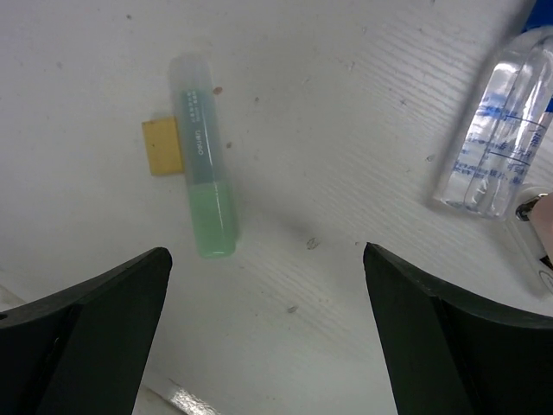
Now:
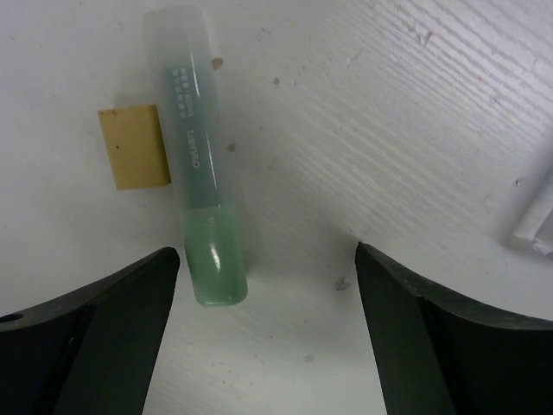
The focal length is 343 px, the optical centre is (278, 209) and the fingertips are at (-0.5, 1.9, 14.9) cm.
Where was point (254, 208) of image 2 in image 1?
[243, 186]
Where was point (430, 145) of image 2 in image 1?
[363, 135]
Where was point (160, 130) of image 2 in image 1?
[179, 133]
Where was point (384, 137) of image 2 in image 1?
[331, 131]
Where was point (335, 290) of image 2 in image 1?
[307, 250]
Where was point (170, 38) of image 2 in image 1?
[186, 75]
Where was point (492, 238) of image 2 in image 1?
[418, 202]
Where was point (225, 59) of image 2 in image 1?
[223, 87]
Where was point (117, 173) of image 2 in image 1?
[152, 163]
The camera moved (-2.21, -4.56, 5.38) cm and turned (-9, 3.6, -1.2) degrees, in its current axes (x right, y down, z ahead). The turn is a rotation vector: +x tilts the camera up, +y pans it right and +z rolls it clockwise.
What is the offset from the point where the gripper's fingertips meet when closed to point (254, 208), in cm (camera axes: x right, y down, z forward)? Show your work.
In image 1: (243, 186)
Lens distortion: small
Corrected for the turn = (243, 186) rotated by (9, -3.6, 1.2) degrees = (221, 129)
Disparity in y = 129 - 208 = -79 px
Pixels from centre = 129 - 209 = -80 px
Depth = (focal length · move down - pixels from centre · move ahead) / disparity = (343 · (-4.56) - (-80) · 5.38) / (-79) = (-1564.08 - (-430.4)) / (-79) = -1133.68 / (-79) = 14.4 cm
Right of the camera = (x - centre x) · depth / focal length = (254 - 278) · 14.4 / 343 = -1.0 cm
Down from the camera = (y - centre y) · depth / focal length = (208 - 209) · 14.4 / 343 = 0.0 cm
From the fingertips = (right, down, depth) - fingertips = (-1.0, 0.0, 14.4) - (-0.5, 1.9, 14.9) = (-0.5, -1.9, -0.5) cm
Would the fingertips close on that exact spot? maybe
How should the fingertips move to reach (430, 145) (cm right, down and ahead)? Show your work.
In image 1: (363, 135)
Lens distortion: small
Corrected for the turn = (363, 135) rotated by (9, -3.6, 1.2) degrees = (346, 79)
Disparity in x = 346 - 430 = -84 px
Pixels from centre = 346 - 278 = 68 px
Depth = (focal length · move right - pixels from centre · move ahead) / disparity = (343 · (-2.21) - 68 · 5.38) / (-84) = (-758.03 - 365.84) / (-84) = -1123.87 / (-84) = 13.4 cm
Right of the camera = (x - centre x) · depth / focal length = (430 - 278) · 13.4 / 343 = 5.9 cm
Down from the camera = (y - centre y) · depth / focal length = (145 - 209) · 13.4 / 343 = -2.5 cm
From the fingertips = (right, down, depth) - fingertips = (5.9, -2.5, 13.4) - (-0.5, 1.9, 14.9) = (6.4, -4.4, -1.5) cm
Would the fingertips close on that exact spot? no
